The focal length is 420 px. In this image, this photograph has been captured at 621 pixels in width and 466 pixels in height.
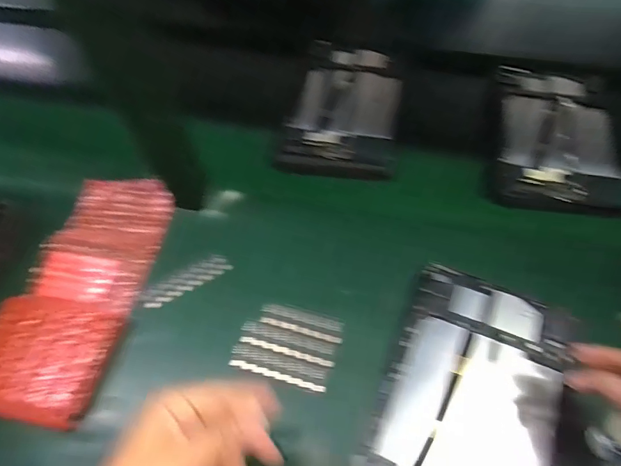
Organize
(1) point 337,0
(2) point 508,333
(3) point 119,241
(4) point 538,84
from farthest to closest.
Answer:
(1) point 337,0, (4) point 538,84, (3) point 119,241, (2) point 508,333

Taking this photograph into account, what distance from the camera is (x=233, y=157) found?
0.653 meters

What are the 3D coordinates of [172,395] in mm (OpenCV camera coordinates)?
(-96, 114, 302)

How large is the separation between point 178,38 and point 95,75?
0.593ft

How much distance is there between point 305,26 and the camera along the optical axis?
85.4cm

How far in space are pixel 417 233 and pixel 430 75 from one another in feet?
0.790

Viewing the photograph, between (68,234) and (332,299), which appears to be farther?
(332,299)

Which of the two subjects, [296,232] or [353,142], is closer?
[353,142]

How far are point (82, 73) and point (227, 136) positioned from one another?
42.9cm

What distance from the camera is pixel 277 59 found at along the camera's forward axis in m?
0.884

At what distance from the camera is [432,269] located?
42.8 cm

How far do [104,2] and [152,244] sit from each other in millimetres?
610

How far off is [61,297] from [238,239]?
24.6 cm

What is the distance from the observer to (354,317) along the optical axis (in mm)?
563

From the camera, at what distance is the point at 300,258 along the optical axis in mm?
625

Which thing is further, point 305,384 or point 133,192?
point 133,192

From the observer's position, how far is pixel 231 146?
0.656 metres

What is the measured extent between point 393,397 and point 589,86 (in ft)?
1.706

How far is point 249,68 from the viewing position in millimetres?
891

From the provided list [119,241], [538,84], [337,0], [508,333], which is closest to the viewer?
[508,333]

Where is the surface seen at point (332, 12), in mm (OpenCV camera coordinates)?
(45, -440, 836)

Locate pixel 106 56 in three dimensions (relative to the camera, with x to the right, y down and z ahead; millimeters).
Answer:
(-406, -353, 874)

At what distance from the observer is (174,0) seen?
856 millimetres
